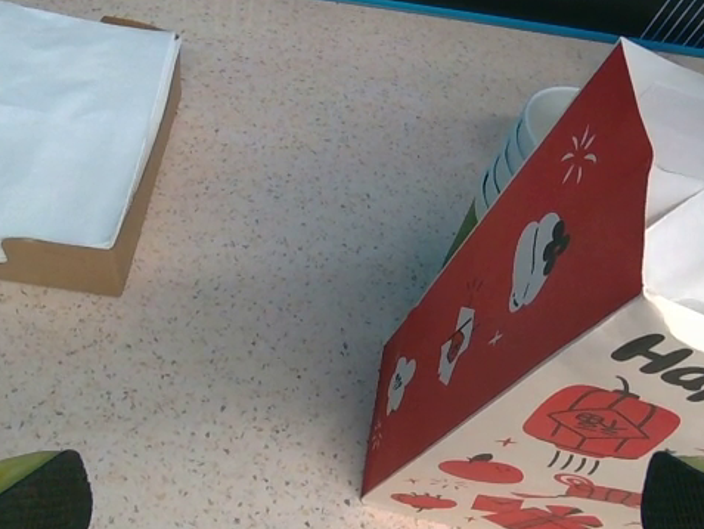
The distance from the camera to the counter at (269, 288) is 16.4 inches.
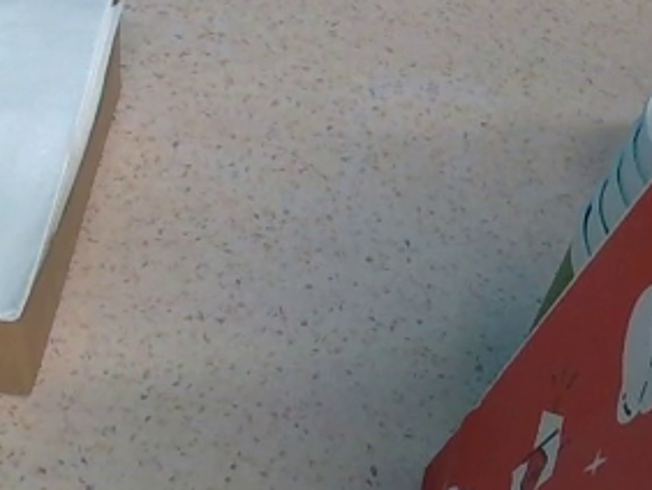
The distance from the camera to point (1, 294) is 14.3 inches.
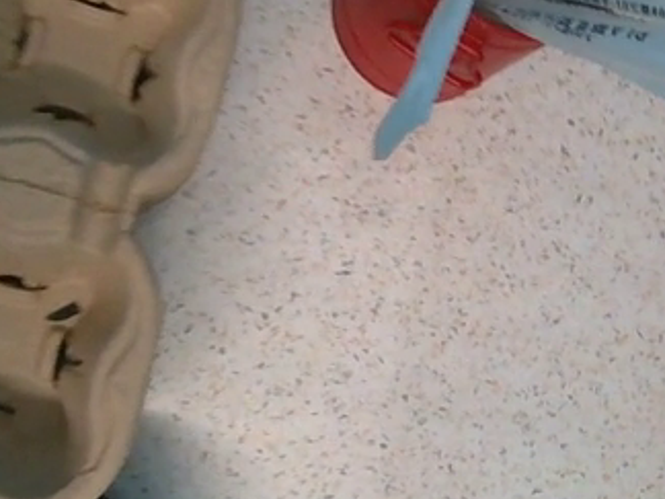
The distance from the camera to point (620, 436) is 16.3 inches.
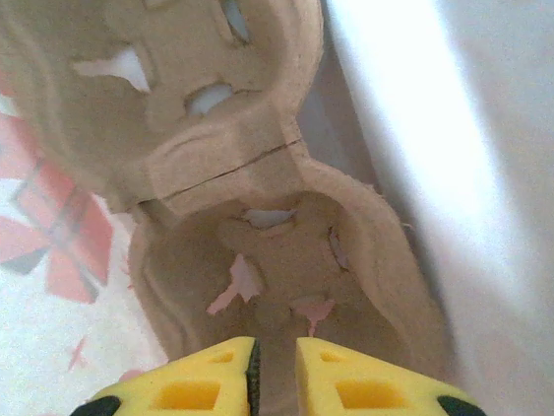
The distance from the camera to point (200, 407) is 2.7 inches.
